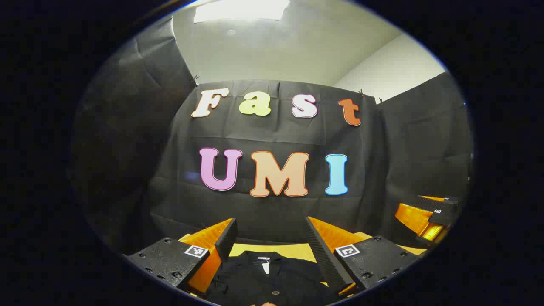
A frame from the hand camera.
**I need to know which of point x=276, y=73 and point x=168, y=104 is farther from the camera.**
point x=276, y=73

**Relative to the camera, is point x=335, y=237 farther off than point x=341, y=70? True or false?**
False.

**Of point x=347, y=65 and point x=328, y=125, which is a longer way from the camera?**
point x=347, y=65

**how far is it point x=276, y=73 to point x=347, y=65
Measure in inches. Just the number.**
42.1

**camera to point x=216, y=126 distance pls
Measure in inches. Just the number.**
32.5

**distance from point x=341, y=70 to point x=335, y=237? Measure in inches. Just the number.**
86.2

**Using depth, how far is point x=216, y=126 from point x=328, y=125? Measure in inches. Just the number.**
29.2

